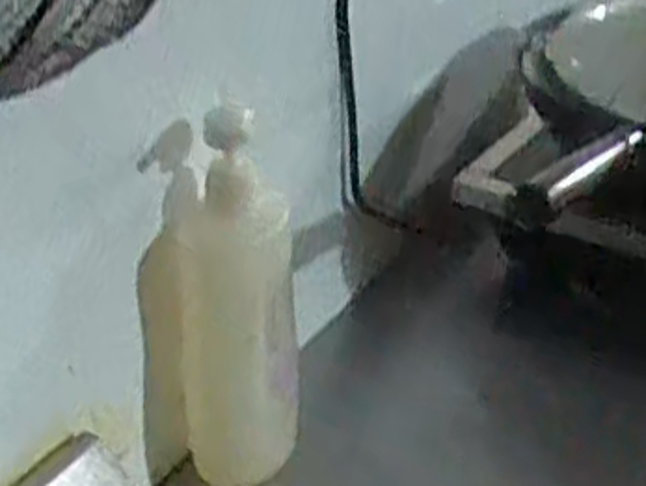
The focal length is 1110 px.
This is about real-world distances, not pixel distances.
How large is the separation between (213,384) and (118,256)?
5.19 inches

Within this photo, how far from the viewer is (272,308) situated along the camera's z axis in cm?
77.2

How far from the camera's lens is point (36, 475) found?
674 mm

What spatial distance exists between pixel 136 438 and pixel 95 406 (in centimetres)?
6.4

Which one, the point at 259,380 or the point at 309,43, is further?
the point at 309,43

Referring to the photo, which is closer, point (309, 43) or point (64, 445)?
point (64, 445)

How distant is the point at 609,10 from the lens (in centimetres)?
111.5

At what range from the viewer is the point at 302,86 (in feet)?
2.929

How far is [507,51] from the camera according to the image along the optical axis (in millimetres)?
1005

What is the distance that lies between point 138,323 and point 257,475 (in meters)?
0.158

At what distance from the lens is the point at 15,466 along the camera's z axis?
65.9 centimetres

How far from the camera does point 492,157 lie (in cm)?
115.6

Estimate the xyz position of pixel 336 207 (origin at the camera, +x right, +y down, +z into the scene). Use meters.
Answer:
(0.012, -0.032, 0.990)

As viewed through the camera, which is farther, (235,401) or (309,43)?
(309,43)

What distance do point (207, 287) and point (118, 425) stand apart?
108mm

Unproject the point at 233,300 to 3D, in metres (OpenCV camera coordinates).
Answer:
(-0.061, 0.039, 0.759)

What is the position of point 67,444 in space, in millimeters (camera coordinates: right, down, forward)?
(-158, 125, 694)

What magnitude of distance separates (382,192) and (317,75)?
284 millimetres

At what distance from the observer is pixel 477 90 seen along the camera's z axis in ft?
3.577

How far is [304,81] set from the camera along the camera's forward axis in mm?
888

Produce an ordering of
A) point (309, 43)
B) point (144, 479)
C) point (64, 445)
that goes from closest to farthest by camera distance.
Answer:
point (64, 445) < point (144, 479) < point (309, 43)

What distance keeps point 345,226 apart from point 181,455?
11.43 inches

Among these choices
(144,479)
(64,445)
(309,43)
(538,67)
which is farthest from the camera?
(538,67)
